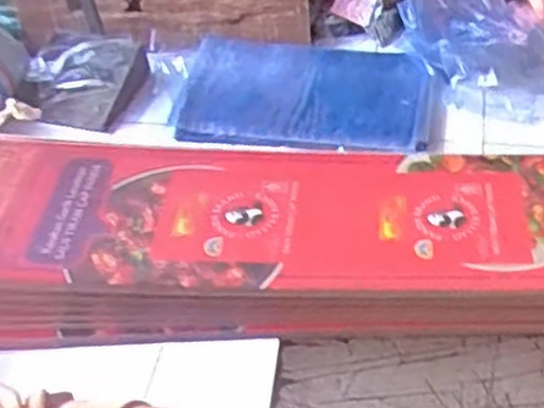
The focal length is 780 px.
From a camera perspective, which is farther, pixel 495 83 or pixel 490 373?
pixel 495 83

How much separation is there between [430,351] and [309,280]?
7.1 centimetres

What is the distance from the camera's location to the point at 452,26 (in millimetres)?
2159

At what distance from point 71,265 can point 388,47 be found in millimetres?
1897

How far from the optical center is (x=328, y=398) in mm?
372

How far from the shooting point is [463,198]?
1.378 ft

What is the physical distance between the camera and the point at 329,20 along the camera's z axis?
2.179 meters

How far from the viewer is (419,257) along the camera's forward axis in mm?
393

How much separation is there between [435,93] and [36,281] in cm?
176.7

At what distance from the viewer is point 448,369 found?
0.375m

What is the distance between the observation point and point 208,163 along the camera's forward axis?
1.505 ft

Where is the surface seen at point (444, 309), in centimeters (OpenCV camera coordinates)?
(8.6, 5.3, 38.1)

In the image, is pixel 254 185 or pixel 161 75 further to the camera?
pixel 161 75

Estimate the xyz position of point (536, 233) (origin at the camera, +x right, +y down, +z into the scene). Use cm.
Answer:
(13.8, 1.5, 39.4)

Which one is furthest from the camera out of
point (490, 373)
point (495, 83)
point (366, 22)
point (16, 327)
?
point (366, 22)

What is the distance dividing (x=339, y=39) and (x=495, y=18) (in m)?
0.456

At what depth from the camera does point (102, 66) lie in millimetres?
2071

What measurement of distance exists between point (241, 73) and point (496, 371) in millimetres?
1815

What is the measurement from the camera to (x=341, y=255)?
40.0cm

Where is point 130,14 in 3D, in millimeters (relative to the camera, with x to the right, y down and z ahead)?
(-352, -485, 2165)

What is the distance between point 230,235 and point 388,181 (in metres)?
0.094

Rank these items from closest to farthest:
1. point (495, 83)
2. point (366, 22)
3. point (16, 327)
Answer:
point (16, 327) < point (495, 83) < point (366, 22)
